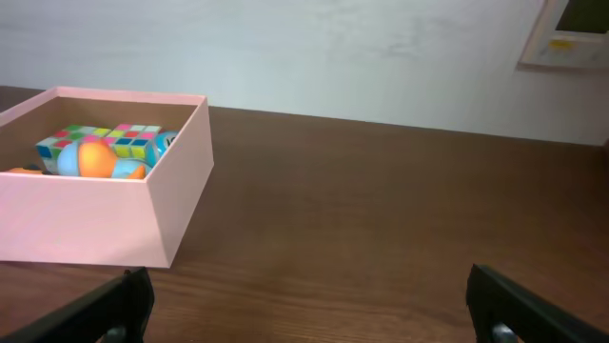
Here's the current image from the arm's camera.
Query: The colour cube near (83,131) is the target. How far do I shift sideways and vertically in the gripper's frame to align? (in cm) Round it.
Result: 28 centimeters left and 4 centimeters down
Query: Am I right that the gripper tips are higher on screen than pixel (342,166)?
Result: no
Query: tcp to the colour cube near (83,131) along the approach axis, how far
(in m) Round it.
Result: 0.29 meters
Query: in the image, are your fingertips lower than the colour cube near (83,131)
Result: yes
